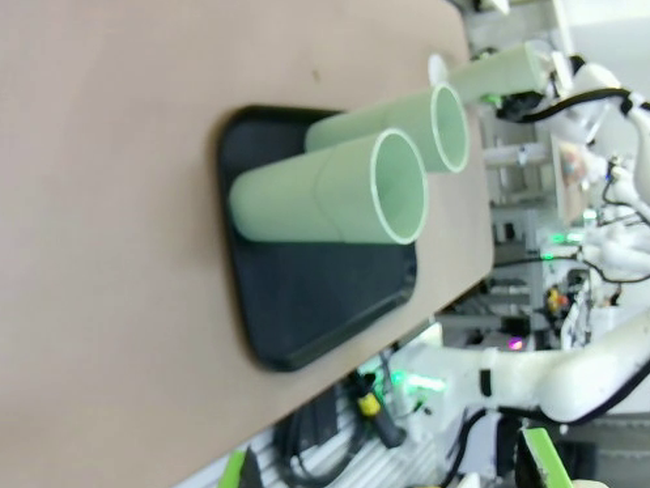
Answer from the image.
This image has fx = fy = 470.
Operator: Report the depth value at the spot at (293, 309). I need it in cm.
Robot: I'd estimate 48.2 cm.
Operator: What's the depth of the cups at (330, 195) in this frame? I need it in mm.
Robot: Roughly 344 mm.
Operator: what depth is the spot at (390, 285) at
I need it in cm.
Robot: About 63.5 cm from the camera.
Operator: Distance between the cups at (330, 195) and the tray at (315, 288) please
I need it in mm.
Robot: That's roughly 190 mm.
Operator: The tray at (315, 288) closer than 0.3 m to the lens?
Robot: no
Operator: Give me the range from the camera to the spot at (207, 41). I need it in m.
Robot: Looks like 0.410 m.
